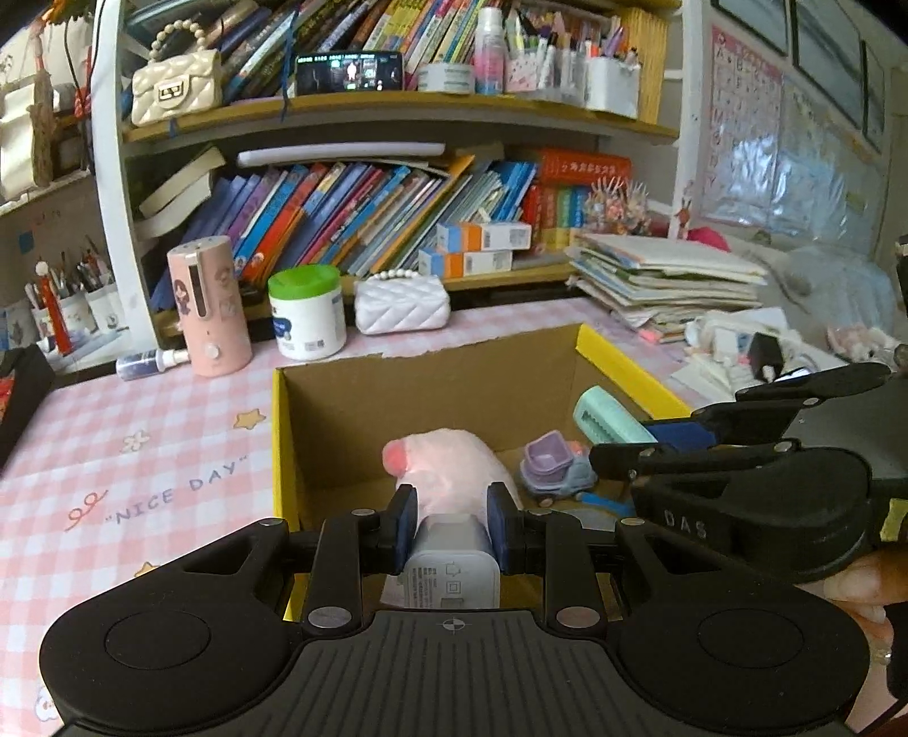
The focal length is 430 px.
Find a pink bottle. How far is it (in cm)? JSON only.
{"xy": [210, 306], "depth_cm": 43.1}
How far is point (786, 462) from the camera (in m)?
0.100
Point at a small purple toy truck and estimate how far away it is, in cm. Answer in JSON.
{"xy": [554, 468], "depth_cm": 30.7}
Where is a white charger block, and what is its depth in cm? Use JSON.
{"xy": [454, 567], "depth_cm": 10.1}
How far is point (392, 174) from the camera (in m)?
0.587
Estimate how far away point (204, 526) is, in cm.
29.2
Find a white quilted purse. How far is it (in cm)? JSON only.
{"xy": [403, 304], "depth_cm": 54.4}
